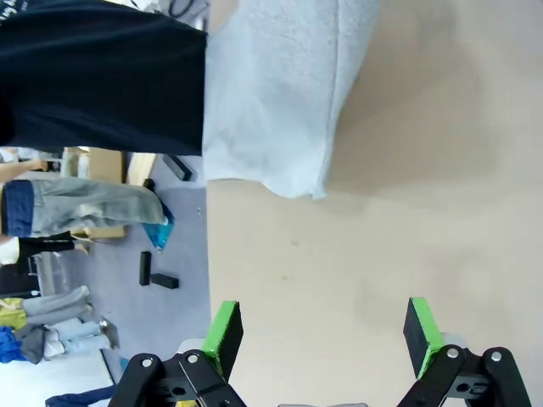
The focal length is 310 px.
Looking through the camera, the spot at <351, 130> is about 391 millimeters away.
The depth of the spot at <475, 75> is 290 millimeters.
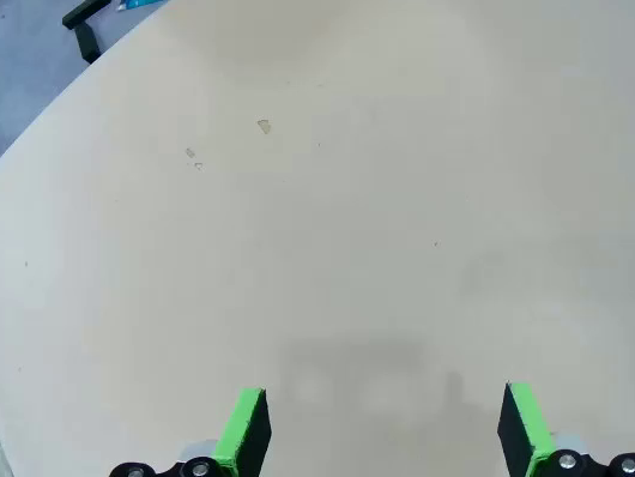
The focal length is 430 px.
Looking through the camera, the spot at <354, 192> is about 263 millimeters away.
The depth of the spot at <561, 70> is 244 millimeters.
